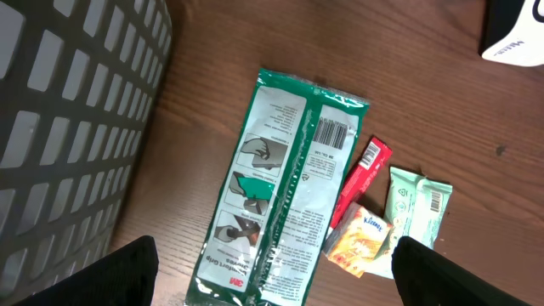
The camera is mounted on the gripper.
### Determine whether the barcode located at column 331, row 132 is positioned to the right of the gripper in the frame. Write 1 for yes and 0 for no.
1

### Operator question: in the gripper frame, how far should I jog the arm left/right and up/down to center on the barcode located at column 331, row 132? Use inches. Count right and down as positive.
2.7, 2.0

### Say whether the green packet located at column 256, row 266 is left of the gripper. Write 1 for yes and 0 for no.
1

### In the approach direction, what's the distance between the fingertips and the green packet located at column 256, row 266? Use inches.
6.2

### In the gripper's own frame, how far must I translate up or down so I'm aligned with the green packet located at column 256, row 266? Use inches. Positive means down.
7.3

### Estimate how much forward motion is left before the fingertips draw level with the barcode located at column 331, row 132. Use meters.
0.235

